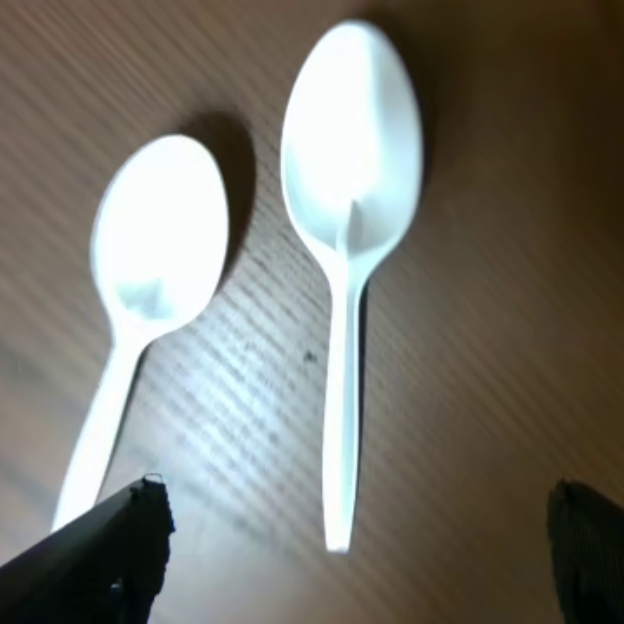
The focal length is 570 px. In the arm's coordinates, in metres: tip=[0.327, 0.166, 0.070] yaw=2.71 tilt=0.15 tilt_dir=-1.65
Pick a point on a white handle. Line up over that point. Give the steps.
White handle: pixel (342, 382)
Spot straight below the gripper: (364, 341)
Gap right in the image ≈ -0.006 m
Gap up in the image ≈ -0.014 m
Image right, in the arm's axes = (cos(yaw), sin(yaw)) = (cos(2.71), sin(2.71)) = (-0.908, 0.418)
Image up, in the arm's axes = (-sin(yaw), cos(yaw)) = (-0.418, -0.908)
Move = gap right * image right + gap up * image up = -0.006 * (-0.908, 0.418) + (-0.014) * (-0.418, -0.908) = (0.011, 0.010) m
New position = tip + move = (0.327, 0.166) + (0.011, 0.010) = (0.338, 0.176) m
Distance to move = sqrt(0.011^2 + 0.010^2) = 0.015 m
Lined up before the move (within 0.02 m)? 0.015 < 0.02, so yes
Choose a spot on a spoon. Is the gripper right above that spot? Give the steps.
Spoon: pixel (351, 153)
Spot straight below the gripper: (364, 341)
Gap right in the image ≈ -0.004 m
Gap up in the image ≈ 0.056 m
Image right, in the arm's axes = (cos(yaw), sin(yaw)) = (cos(2.71), sin(2.71)) = (-0.908, 0.418)
Image up, in the arm's axes = (-sin(yaw), cos(yaw)) = (-0.418, -0.908)
Move = gap right * image right + gap up * image up = -0.004 * (-0.908, 0.418) + 0.056 * (-0.418, -0.908) = (-0.020, -0.053) m
New position = tip + move = (0.327, 0.166) + (-0.020, -0.053) = (0.307, 0.113) m
Distance to move = sqrt((-0.020)^2 + (-0.053)^2) = 0.057 m
Lined up (within 0.02 m)? 0.057 >= 0.02, so no
